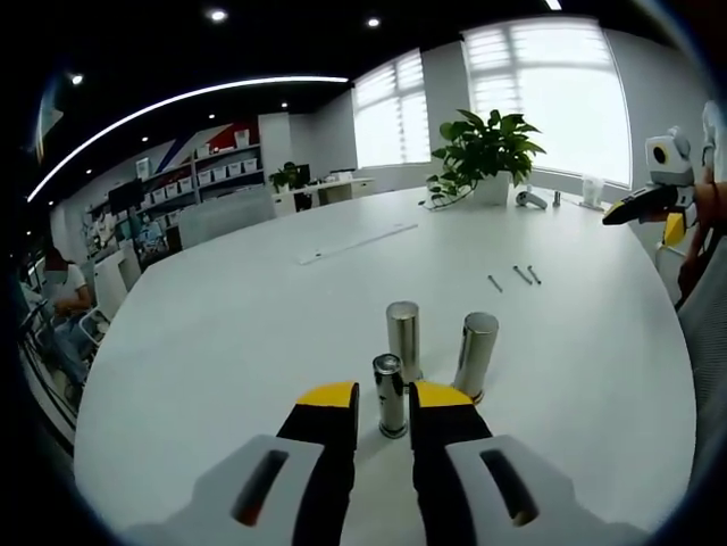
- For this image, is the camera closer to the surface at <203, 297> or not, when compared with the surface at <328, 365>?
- No
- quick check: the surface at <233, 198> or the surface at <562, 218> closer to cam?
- The surface at <562, 218>
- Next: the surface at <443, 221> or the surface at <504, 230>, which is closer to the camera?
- The surface at <504, 230>
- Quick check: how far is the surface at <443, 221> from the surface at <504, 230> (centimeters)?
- Approximately 16.1 centimetres
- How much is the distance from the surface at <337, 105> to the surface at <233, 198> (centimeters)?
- Approximately 445.1 centimetres
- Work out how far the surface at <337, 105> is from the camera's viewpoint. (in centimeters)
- Approximately 393.1 centimetres
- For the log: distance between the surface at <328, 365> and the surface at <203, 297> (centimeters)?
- Approximately 28.5 centimetres
